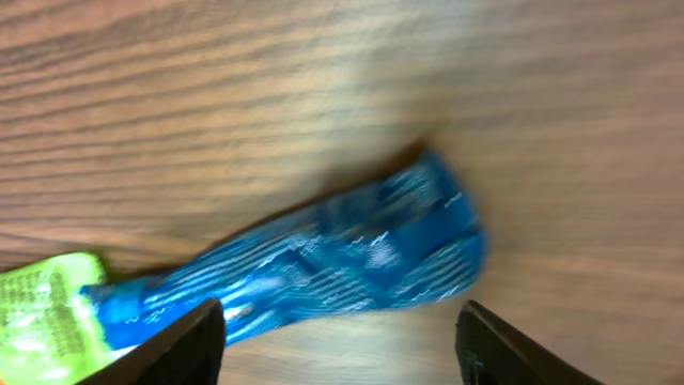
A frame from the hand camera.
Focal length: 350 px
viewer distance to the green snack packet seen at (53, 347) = 7.7 in.
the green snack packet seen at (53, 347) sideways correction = 6.4 in to the left.
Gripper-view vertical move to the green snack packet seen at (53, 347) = Down.
